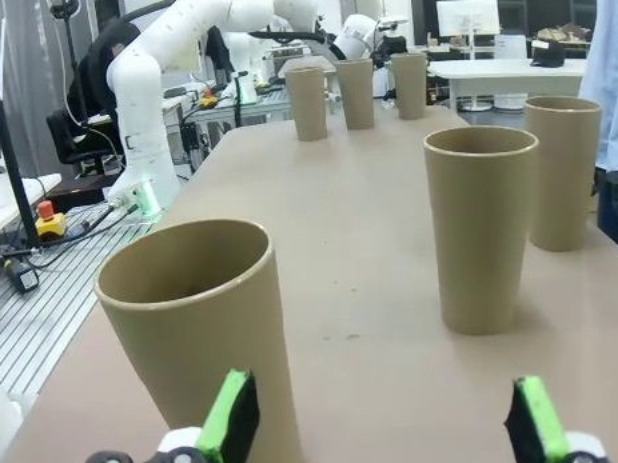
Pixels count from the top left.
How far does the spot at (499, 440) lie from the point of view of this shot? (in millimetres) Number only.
276

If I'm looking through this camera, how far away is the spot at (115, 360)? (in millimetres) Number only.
419

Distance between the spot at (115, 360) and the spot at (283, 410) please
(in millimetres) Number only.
245

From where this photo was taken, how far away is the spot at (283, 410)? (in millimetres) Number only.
245

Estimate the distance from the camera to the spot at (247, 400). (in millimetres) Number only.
121

